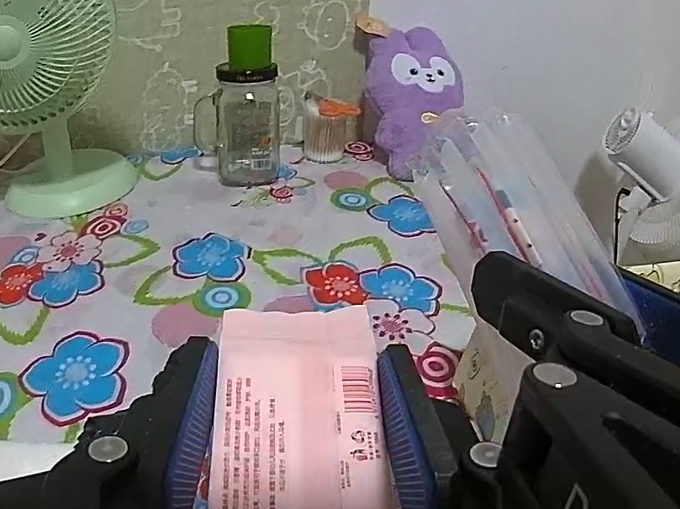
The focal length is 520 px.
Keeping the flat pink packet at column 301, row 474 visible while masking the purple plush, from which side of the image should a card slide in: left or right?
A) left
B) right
B
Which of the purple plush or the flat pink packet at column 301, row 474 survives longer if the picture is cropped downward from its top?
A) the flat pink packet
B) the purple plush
A
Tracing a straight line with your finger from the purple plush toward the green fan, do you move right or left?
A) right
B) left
B
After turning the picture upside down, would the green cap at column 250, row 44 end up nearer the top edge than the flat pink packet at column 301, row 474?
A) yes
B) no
B
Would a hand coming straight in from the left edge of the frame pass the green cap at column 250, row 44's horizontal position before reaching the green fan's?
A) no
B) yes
A
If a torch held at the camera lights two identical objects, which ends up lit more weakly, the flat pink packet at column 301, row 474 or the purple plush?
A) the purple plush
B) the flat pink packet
A
